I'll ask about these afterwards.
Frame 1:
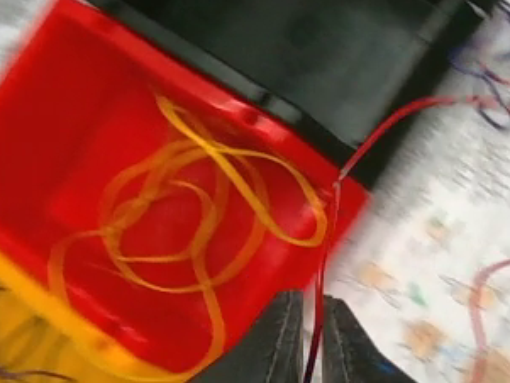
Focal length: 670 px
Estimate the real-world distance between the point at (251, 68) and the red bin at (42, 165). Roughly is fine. ~129 millimeters
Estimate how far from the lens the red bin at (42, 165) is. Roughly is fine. ~386 millimeters
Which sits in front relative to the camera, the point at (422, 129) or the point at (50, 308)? the point at (50, 308)
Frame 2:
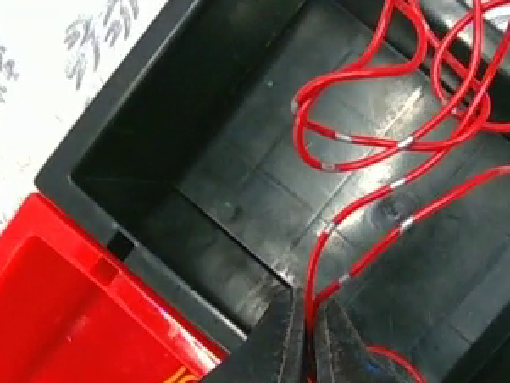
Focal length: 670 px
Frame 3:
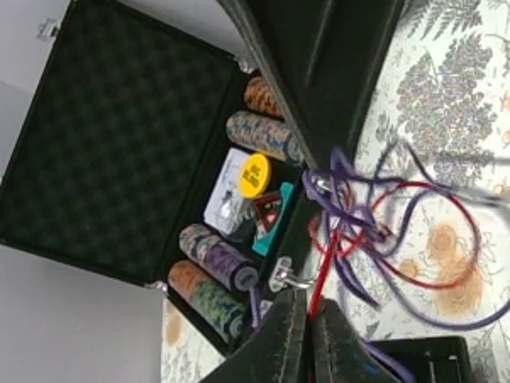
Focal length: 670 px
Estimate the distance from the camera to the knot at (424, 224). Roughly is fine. ~536 millimeters
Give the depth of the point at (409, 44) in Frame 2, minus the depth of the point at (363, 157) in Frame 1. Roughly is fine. -89 millimeters
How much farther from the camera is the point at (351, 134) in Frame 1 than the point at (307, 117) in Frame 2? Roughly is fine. 99 millimeters
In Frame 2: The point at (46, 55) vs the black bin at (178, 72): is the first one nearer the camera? no
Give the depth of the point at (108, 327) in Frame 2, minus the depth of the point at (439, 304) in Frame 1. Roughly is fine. -54 millimeters
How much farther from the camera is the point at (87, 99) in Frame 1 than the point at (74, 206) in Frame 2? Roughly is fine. 181 millimeters
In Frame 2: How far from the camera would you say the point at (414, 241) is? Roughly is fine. ~254 millimeters
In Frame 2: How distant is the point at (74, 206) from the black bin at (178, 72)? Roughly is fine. ~52 millimeters
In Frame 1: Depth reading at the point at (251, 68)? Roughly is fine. ~385 millimeters
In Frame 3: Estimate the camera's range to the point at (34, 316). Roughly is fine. ~793 millimeters
